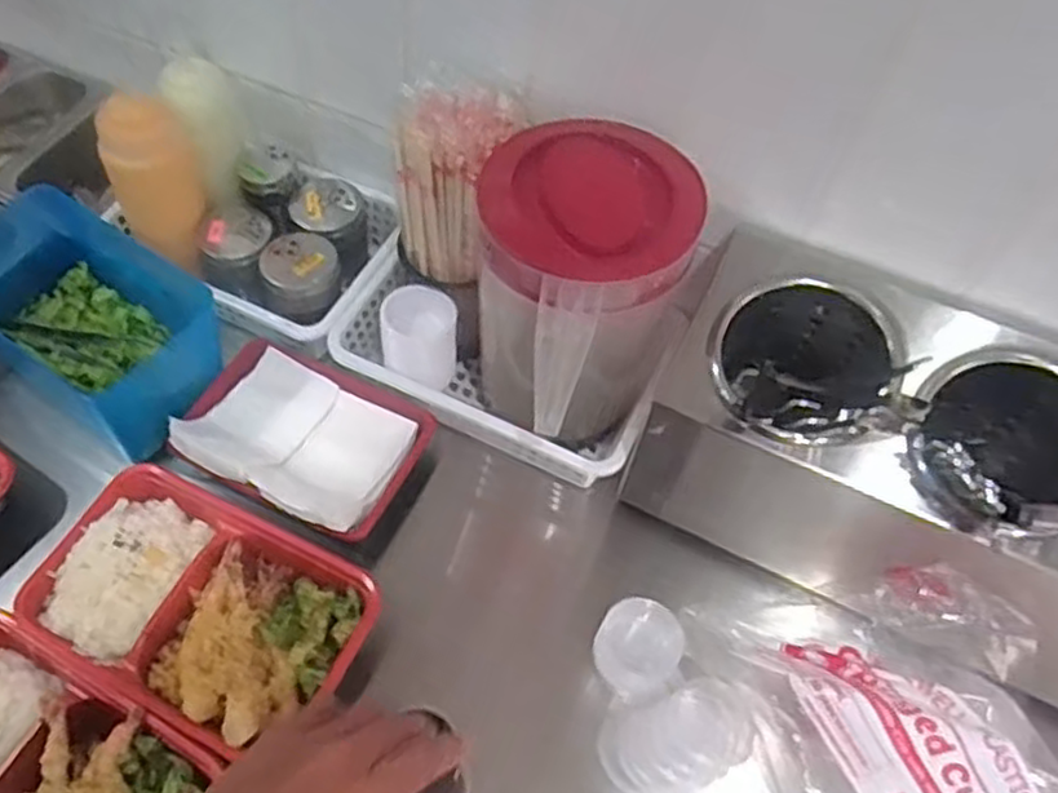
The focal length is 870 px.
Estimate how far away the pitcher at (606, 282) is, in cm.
60.5
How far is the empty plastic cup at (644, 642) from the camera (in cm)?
55.3
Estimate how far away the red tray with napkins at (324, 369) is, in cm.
66.8
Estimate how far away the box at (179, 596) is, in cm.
58.7
